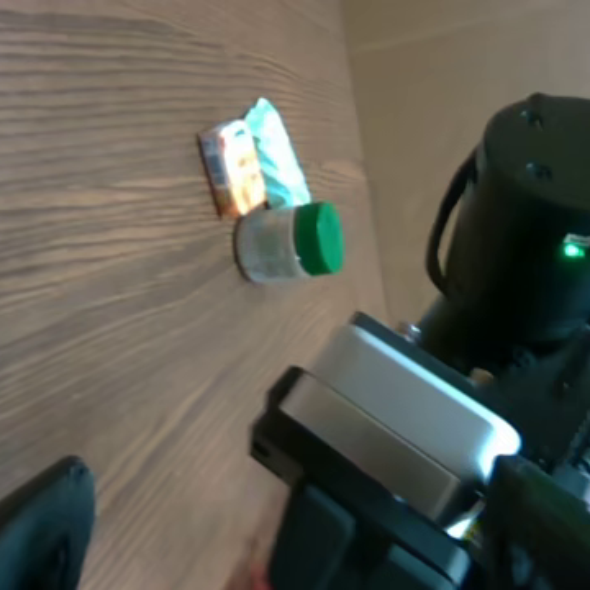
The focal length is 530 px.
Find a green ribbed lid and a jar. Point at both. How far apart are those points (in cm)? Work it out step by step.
Green ribbed lid: pixel (318, 228), depth ≈ 45.3 cm
Jar: pixel (285, 238), depth ≈ 46.2 cm
Offset in the image plane ≈ 2.9 cm
Depth offset = 46.2 - 45.3 = 0.9 cm
Straight-line distance = sqrt(offset in the image plane^2 + depth offset^2) = sqrt(2.9^2 + 0.9^2) = 3.0 cm
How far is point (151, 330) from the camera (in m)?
0.371
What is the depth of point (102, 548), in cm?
31.0
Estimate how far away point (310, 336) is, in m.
0.641
